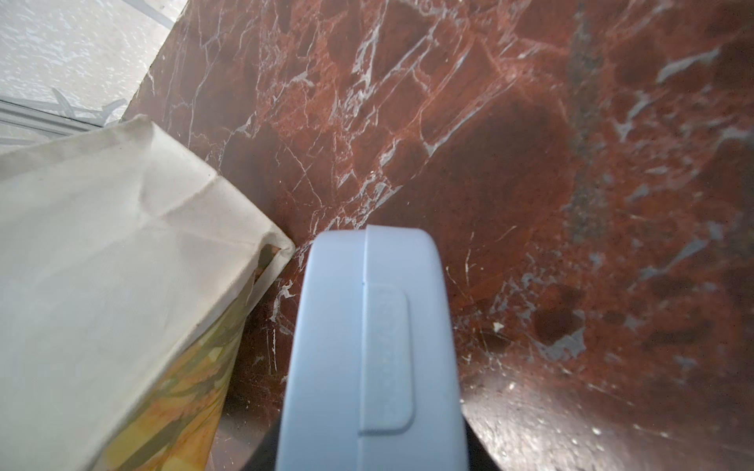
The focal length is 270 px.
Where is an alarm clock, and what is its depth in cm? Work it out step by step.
Position in the image: (368, 346)
Endpoints: (292, 348), (453, 348)
Span in the image = 453 − 292 = 161 px
Real span ≈ 3.8 cm
Distance from the camera = focal length × real span ÷ span in the image = 270 × 3.8 ÷ 161 = 6.4 cm
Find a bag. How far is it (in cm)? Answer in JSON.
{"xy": [103, 265], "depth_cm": 12.9}
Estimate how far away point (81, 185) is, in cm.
15.2
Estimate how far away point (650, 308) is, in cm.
9.5
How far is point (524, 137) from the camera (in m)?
0.119
